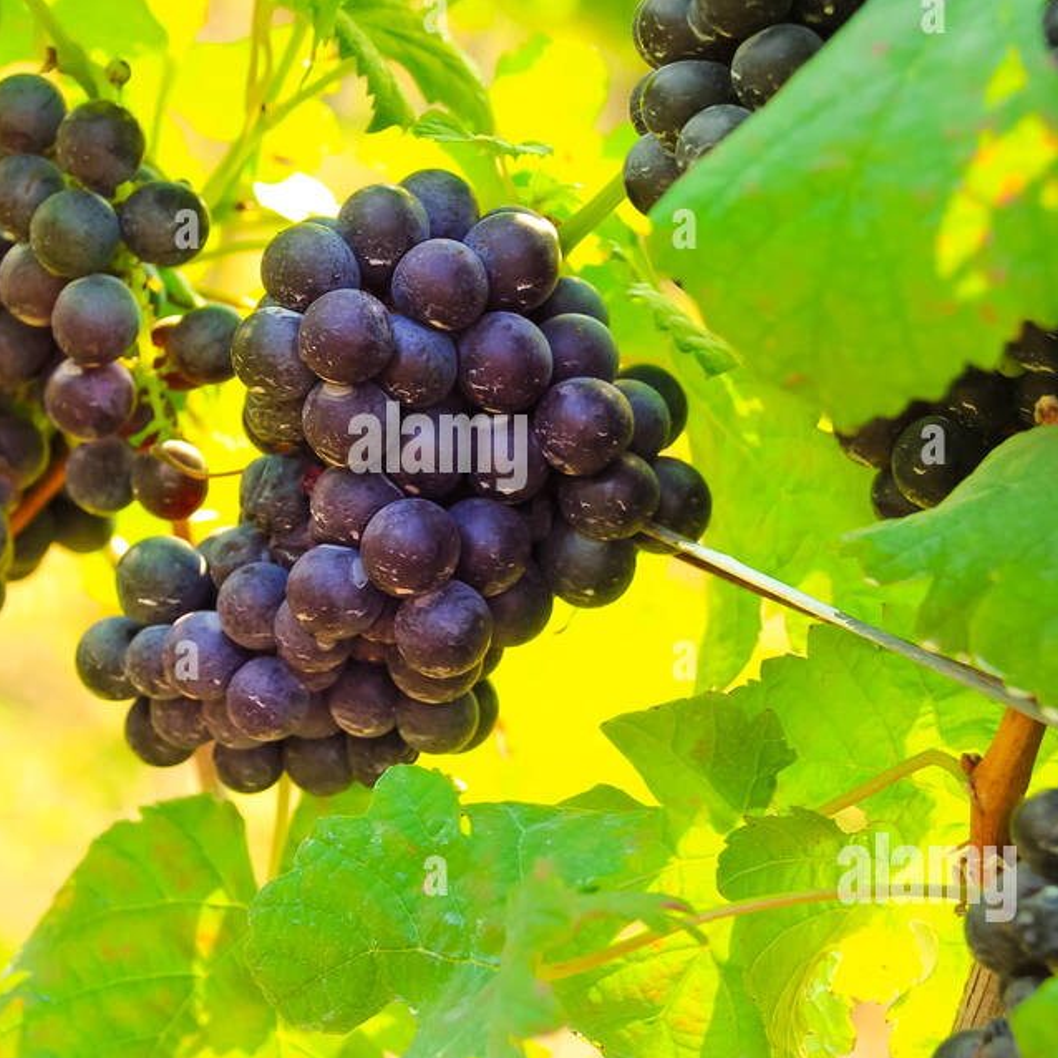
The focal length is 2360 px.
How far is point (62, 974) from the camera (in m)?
0.574
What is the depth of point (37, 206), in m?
0.549
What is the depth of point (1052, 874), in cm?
42.3
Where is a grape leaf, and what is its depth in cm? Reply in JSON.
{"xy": [436, 952], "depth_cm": 49.7}
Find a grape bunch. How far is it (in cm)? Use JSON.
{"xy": [393, 499], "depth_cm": 49.5}
